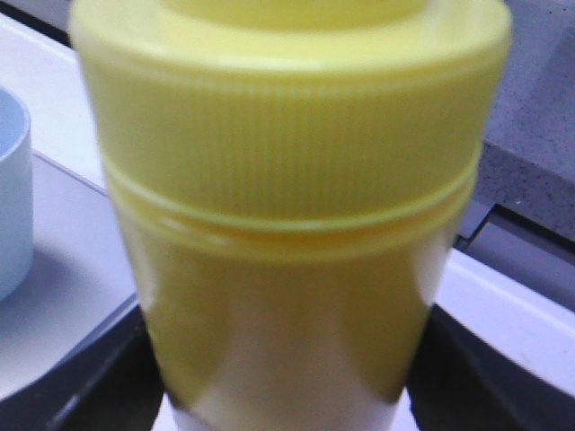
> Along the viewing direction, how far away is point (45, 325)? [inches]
7.8 inches
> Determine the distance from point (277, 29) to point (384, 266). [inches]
1.5 inches
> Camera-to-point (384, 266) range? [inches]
2.5 inches
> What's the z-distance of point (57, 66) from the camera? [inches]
16.5 inches
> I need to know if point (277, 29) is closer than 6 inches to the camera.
yes
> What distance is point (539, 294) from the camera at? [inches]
13.5 inches
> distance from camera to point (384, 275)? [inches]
2.5 inches
